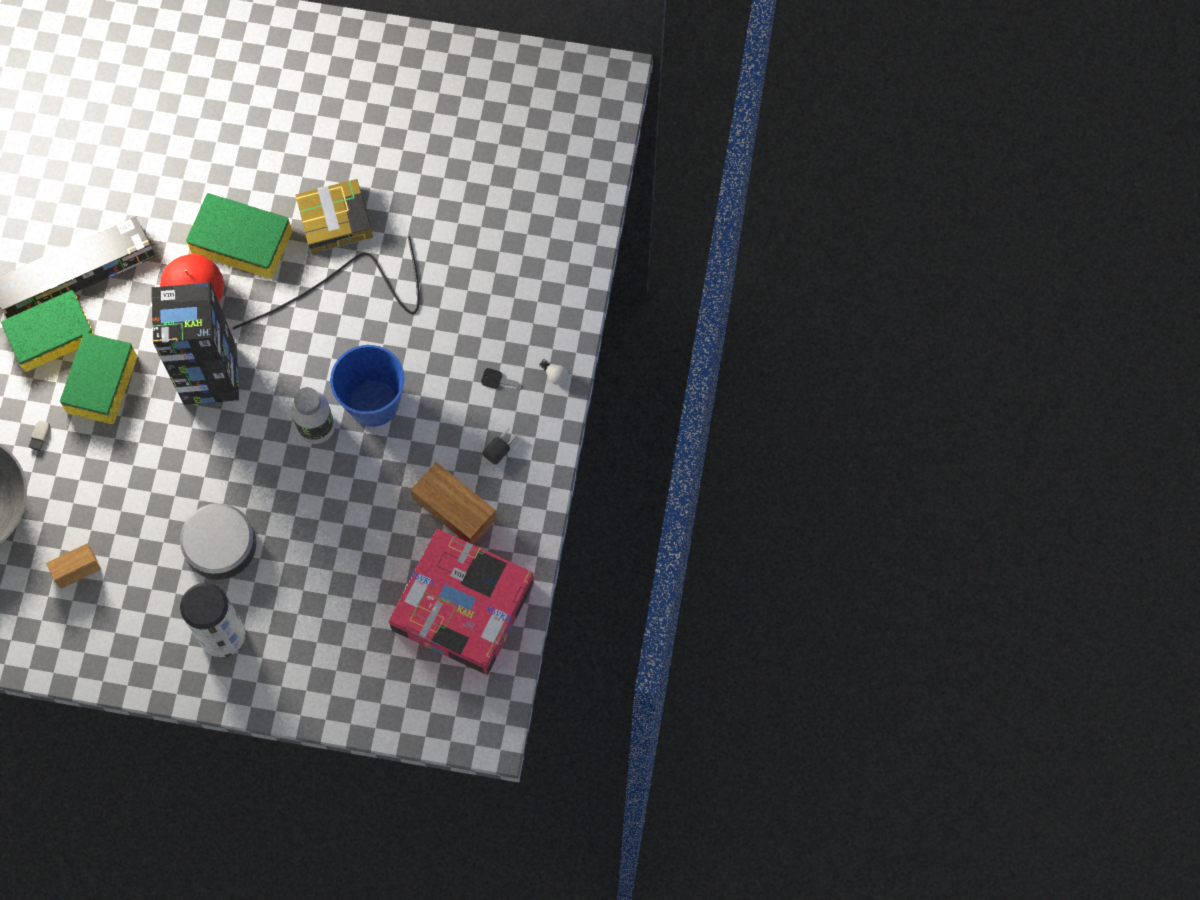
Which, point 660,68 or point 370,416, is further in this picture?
point 660,68

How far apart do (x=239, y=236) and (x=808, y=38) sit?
4.478ft

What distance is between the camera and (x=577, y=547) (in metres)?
3.369

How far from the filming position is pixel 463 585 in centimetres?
249.0

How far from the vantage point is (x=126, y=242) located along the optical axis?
2.643 meters

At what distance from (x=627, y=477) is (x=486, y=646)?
0.973 metres

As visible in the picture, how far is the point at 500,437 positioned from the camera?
2.587 m

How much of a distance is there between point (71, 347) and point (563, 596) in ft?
3.244

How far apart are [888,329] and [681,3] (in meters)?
0.681

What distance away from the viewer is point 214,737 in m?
3.267

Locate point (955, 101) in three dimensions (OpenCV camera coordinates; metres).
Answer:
(0.593, -0.581, 3.632)

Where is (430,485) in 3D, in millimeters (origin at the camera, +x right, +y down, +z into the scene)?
(-198, 41, 2542)

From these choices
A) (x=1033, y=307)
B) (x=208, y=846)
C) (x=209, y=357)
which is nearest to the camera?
(x=209, y=357)

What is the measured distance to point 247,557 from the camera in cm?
252.1

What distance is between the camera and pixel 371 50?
2.774 m

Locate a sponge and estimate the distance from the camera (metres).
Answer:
[239,235], 2.646 metres

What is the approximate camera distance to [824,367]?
11.387ft

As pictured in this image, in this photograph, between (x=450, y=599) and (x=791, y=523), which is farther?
(x=791, y=523)
